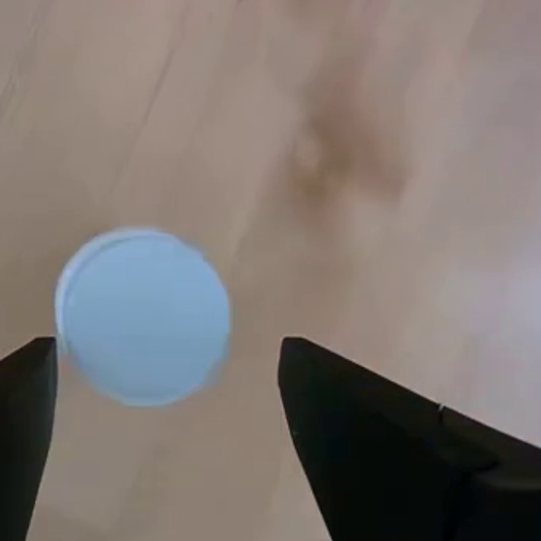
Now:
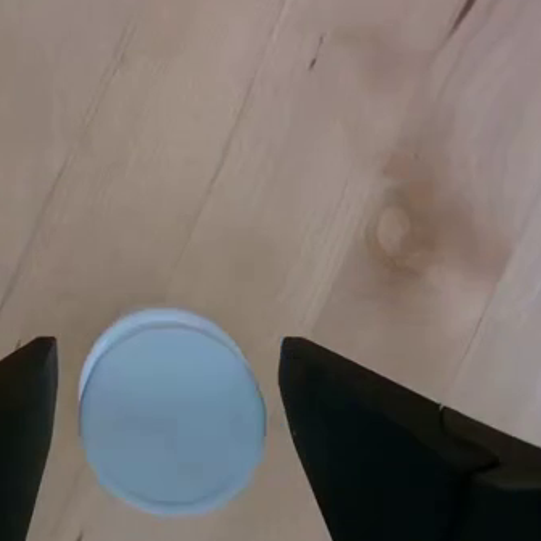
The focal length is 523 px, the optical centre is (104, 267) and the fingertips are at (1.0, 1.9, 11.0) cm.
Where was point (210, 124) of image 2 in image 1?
[146, 53]
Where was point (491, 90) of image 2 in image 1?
[398, 29]
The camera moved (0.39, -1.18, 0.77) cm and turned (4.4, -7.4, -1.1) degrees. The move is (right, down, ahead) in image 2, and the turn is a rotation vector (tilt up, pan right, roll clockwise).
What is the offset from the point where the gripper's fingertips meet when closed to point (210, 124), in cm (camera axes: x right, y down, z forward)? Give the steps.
Match in image 1: (146, 53)
Lens distortion: small
Corrected for the turn = (146, 53) rotated by (-4.4, 7.4, 1.1) degrees = (217, 96)
Shift in y = 96 - 124 = -28 px
Pixels from centre = 96 - 267 = -171 px
Depth = (focal length * move down - pixels from centre * move ahead) / shift = (523 * (-1.18) - (-171) * 0.77) / (-28) = (-617.14 - (-131.67)) / (-28) = -485.47 / (-28) = 17.3 cm
Right of the camera = (x - centre x) * depth / focal length = (210 - 104) * 17.3 / 523 = 3.5 cm
Down from the camera = (y - centre y) * depth / focal length = (124 - 267) * 17.3 / 523 = -4.7 cm
From the fingertips = (right, down, depth) - fingertips = (3.5, -4.7, 17.3) - (1.0, 1.9, 11.0) = (2.5, -6.6, 6.3) cm
Is that point where the fingertips would close? no
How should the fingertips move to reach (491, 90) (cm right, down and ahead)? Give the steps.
Match in image 1: (398, 29)
Lens distortion: small
Corrected for the turn = (398, 29) rotated by (-4.4, 7.4, 1.1) degrees = (487, 64)
Shift in y = 64 - 90 = -26 px
Pixels from centre = 64 - 267 = -203 px
Depth = (focal length * move down - pixels from centre * move ahead) / shift = (523 * (-1.18) - (-203) * 0.77) / (-26) = (-617.14 - (-156.31)) / (-26) = -460.83 / (-26) = 17.7 cm
Right of the camera ≈ 13.3 cm
Down from the camera ≈ -6.1 cm
From the fingertips = (right, down, depth) - fingertips = (13.3, -6.1, 17.7) - (1.0, 1.9, 11.0) = (12.3, -8.0, 6.7) cm
Is that point where the fingertips would close? no
